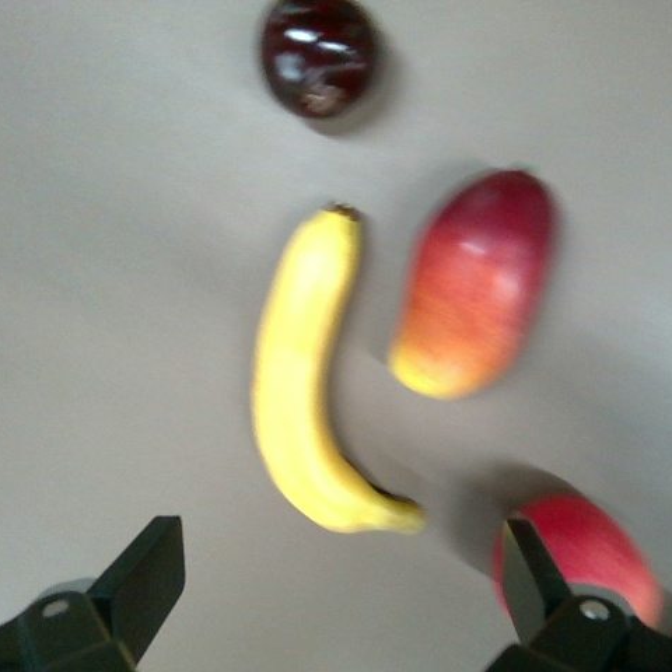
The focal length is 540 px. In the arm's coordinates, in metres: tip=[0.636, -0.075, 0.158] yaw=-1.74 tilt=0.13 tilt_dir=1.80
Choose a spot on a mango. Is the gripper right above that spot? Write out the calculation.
Mango: at (472, 287)
Spot straight below the gripper: (392, 408)
Error right in the image: about 0.043 m
Error up in the image: about 0.073 m
Image right, in the arm's axes = (cos(yaw), sin(yaw)) = (cos(-1.74), sin(-1.74)) = (-0.168, -0.986)
Image up, in the arm's axes = (-sin(yaw), cos(yaw)) = (0.986, -0.168)
Move = error right * image right + error up * image up = 0.043 * (-0.168, -0.986) + 0.073 * (0.986, -0.168) = (0.065, -0.055) m
Target = tip + move = (0.636, -0.075) + (0.065, -0.055) = (0.701, -0.130) m
Length of the move = sqrt(0.065^2 + (-0.055)^2) = 0.085 m
Lined up (within 0.02 m)? 0.085 >= 0.02, so no
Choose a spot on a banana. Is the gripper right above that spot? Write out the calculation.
Banana: at (296, 377)
Spot straight below the gripper: (392, 408)
Error right in the image: about -0.048 m
Error up in the image: about 0.026 m
Image right, in the arm's axes = (cos(yaw), sin(yaw)) = (cos(-1.74), sin(-1.74)) = (-0.168, -0.986)
Image up, in the arm's axes = (-sin(yaw), cos(yaw)) = (0.986, -0.168)
Move = error right * image right + error up * image up = -0.048 * (-0.168, -0.986) + 0.026 * (0.986, -0.168) = (0.034, 0.043) m
Target = tip + move = (0.636, -0.075) + (0.034, 0.043) = (0.670, -0.032) m
Length of the move = sqrt(0.034^2 + 0.043^2) = 0.055 m
Lined up (within 0.02 m)? 0.055 >= 0.02, so no
